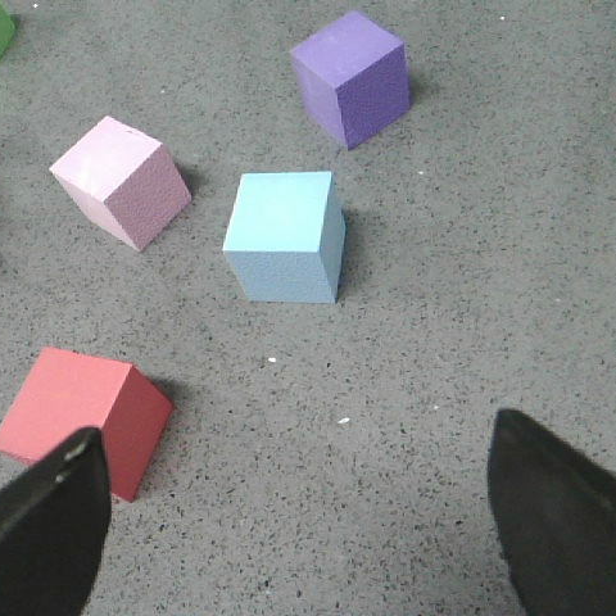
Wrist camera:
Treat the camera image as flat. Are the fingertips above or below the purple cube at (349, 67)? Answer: Below.
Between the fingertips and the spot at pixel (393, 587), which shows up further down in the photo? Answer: The spot at pixel (393, 587).
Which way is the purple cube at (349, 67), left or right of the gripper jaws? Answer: Right.
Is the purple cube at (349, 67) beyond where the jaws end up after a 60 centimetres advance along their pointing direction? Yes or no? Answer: No.
